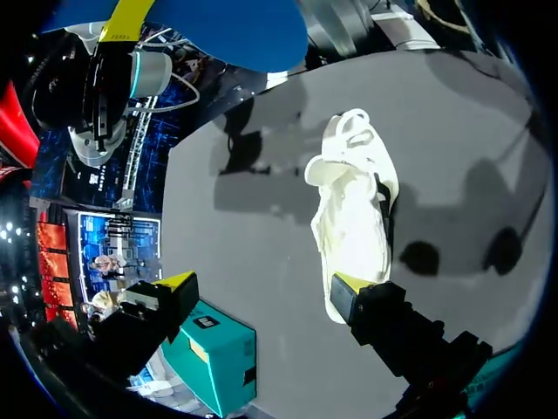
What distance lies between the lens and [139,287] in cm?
6.1

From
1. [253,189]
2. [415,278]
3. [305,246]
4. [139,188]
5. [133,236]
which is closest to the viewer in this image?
[415,278]

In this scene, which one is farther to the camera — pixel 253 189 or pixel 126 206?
pixel 126 206

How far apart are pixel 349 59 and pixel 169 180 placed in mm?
835

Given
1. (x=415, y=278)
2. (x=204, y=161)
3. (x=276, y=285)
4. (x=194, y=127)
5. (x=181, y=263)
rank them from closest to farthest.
(x=415, y=278) → (x=276, y=285) → (x=204, y=161) → (x=181, y=263) → (x=194, y=127)

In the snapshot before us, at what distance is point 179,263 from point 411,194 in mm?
735

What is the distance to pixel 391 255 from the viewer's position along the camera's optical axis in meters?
0.23

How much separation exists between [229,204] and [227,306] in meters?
0.27

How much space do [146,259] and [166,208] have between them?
119.29 inches

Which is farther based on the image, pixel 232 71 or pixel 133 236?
pixel 133 236

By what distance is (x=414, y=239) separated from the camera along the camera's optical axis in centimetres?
20.9

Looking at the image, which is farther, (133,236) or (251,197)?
(133,236)

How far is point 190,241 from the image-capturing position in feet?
1.89

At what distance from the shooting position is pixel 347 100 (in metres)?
0.29

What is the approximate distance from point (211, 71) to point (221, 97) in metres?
1.09

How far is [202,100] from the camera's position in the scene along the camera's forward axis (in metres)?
2.20

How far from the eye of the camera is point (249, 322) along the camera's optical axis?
383 mm

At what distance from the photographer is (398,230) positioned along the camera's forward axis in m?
0.23

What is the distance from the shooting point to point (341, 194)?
19.3cm

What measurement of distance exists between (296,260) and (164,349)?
0.65 metres

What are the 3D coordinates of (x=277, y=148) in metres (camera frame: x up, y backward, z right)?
(0.129, -0.381, 0.010)

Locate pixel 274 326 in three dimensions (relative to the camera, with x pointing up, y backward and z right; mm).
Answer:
(-252, -341, 2)

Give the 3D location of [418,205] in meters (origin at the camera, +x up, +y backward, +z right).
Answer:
(0.005, -0.209, 0.215)
